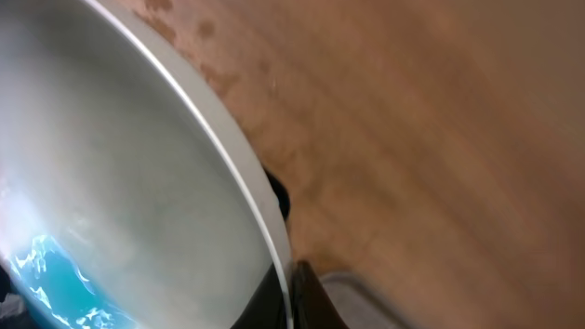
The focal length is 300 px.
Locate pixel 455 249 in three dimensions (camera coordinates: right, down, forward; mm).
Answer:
(184, 96, 340)

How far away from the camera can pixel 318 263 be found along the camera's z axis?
28.3cm

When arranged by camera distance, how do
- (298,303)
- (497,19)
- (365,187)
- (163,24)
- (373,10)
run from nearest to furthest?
(298,303), (163,24), (365,187), (373,10), (497,19)

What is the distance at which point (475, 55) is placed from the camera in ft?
1.35

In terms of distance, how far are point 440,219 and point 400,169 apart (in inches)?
2.93

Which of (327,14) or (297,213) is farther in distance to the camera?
(327,14)

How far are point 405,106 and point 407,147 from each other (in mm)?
50

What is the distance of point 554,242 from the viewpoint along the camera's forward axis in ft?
1.31

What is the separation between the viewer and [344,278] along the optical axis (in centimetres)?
28.8

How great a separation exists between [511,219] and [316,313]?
0.42 m

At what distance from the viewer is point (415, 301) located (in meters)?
0.31

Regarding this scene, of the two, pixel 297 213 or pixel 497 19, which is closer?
pixel 297 213

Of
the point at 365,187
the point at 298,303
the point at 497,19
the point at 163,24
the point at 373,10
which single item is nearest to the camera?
the point at 298,303

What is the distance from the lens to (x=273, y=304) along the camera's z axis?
0.07 metres

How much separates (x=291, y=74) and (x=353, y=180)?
12.6cm

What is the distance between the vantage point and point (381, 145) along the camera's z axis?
1.088ft

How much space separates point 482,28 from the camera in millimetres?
405

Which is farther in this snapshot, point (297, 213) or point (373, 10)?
point (373, 10)

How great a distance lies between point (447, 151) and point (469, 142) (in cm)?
4.0

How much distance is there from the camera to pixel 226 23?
295 mm

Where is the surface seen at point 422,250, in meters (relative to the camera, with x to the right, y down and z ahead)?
(0.140, 0.093, 0.325)

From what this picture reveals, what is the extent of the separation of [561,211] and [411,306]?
284 millimetres

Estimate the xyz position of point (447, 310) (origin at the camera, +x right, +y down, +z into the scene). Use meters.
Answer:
(0.166, 0.157, 0.322)
